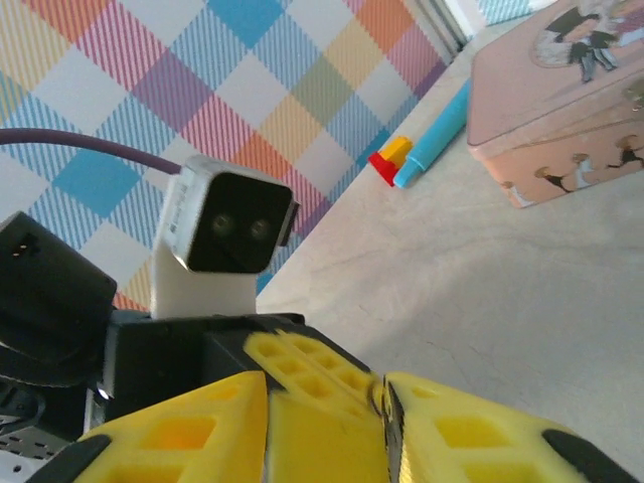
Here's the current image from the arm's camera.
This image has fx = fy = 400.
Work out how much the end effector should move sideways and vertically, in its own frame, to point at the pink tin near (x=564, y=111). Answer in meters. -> 0.179 m right; 0.032 m up.
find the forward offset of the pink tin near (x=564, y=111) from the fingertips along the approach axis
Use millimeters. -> ~234 mm.
